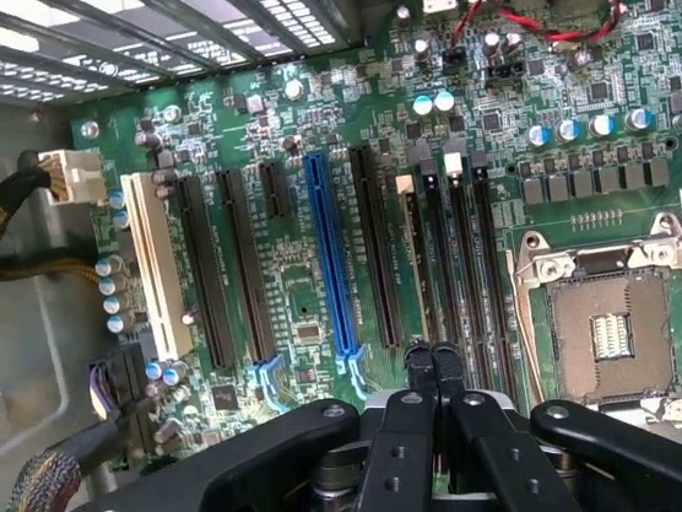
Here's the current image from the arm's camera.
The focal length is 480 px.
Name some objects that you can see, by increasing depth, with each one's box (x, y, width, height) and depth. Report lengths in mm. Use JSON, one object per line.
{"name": "black RAM slot", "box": [473, 167, 45, 237], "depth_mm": 204}
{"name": "black RAM slot", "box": [450, 180, 43, 209], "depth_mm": 206}
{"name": "black RAM slot", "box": [350, 145, 51, 202], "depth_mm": 208}
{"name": "black RAM slot", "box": [423, 176, 37, 169], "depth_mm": 208}
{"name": "black RAM slot", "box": [259, 162, 33, 57], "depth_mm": 209}
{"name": "white power connector", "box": [39, 150, 69, 55], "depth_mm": 210}
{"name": "blue PCI slot", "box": [304, 152, 57, 207], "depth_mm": 211}
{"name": "beige PCI slot", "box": [120, 173, 74, 187], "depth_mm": 214}
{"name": "black RAM slot", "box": [404, 193, 38, 150], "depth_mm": 217}
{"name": "black PCI slot", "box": [175, 176, 62, 192], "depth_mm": 218}
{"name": "black PCI slot", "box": [216, 168, 60, 195], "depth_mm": 220}

